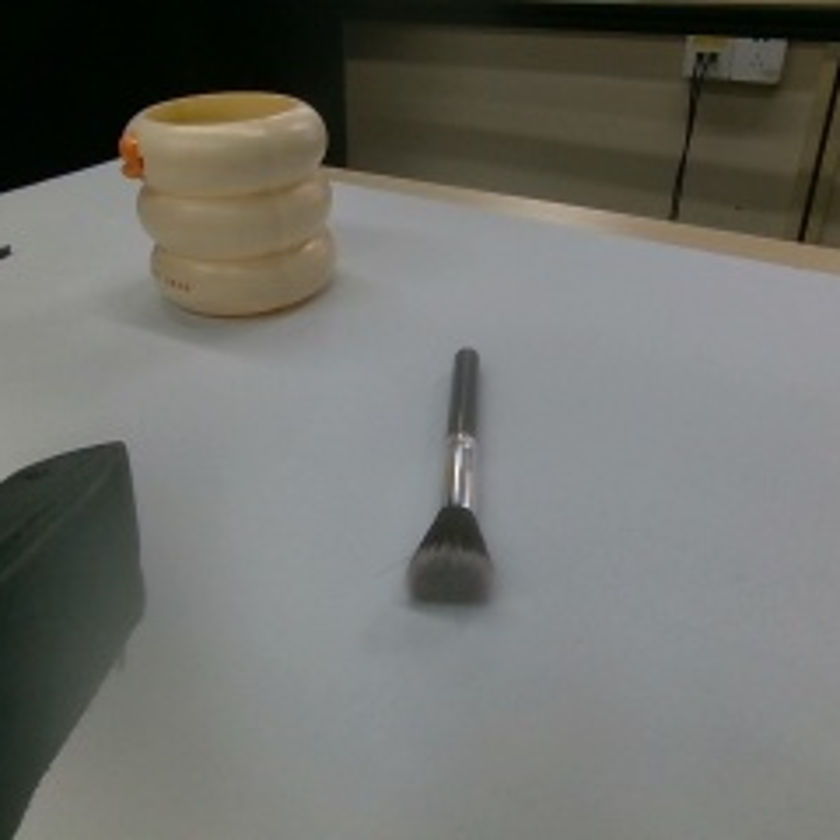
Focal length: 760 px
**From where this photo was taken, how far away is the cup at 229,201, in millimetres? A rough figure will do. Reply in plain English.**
Along the camera's viewing axis, the cup at 229,201 is 371 millimeters out.

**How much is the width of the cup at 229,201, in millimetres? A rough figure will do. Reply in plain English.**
The real-world width of the cup at 229,201 is close to 98 millimeters.

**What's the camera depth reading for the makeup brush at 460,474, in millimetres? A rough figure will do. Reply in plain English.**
The picture puts the makeup brush at 460,474 at a depth of 274 millimeters.

